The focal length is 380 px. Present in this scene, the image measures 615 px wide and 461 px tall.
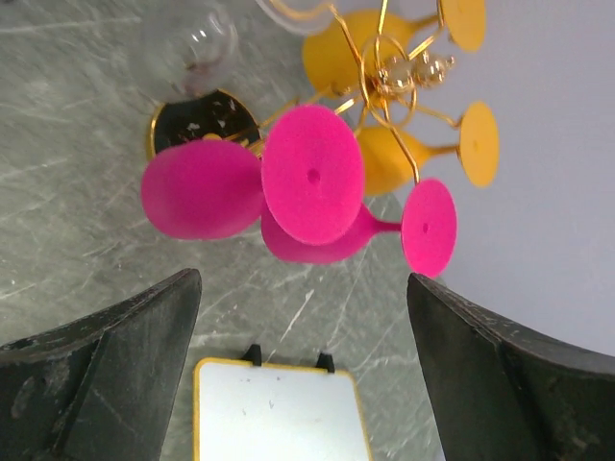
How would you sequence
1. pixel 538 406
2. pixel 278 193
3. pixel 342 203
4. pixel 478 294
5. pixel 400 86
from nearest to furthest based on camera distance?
1. pixel 538 406
2. pixel 278 193
3. pixel 342 203
4. pixel 400 86
5. pixel 478 294

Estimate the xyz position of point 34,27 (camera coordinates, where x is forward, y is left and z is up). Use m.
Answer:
(0.367, 0.268, 0.203)

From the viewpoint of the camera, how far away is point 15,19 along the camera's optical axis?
35.8 cm

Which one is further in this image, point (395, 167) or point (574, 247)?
point (574, 247)

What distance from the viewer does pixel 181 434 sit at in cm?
47.1

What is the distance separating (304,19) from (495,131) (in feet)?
0.774

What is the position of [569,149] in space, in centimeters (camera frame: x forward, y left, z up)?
(49.2, -34.8, 11.1)

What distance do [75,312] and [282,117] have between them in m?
0.341

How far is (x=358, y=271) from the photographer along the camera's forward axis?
0.688 meters

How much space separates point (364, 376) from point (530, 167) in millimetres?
454

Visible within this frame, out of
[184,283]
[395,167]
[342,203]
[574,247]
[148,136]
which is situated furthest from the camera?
[574,247]

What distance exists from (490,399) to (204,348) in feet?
1.482

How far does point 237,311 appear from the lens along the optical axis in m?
0.523

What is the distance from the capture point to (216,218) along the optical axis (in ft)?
0.853

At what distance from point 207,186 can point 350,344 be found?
0.506 metres

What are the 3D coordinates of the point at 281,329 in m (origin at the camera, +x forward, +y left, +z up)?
(0.574, 0.039, -0.148)

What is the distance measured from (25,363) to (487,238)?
75.1 centimetres

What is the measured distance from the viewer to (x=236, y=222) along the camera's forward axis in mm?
265

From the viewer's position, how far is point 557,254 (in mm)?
630

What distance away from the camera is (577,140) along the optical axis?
0.478 metres

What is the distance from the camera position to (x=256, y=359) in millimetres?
505

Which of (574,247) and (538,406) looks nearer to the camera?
(538,406)
